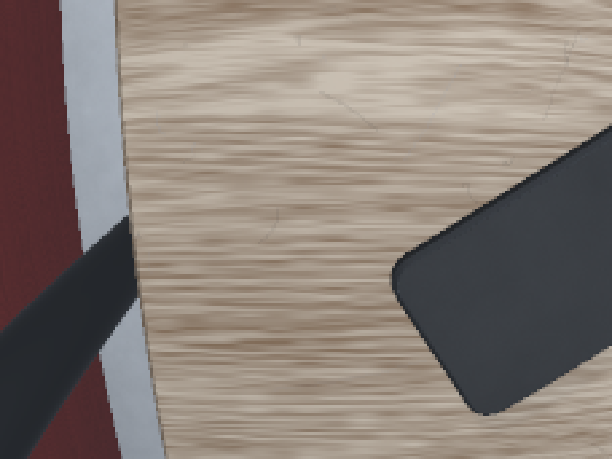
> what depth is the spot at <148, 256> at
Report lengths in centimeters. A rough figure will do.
19 centimeters
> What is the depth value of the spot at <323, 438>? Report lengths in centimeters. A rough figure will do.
21 centimeters
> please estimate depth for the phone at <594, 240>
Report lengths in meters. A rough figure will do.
0.18 meters
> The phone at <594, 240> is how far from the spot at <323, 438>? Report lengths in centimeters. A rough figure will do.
12 centimeters
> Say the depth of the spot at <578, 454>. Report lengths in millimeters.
211 millimeters
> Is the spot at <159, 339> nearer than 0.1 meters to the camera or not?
no
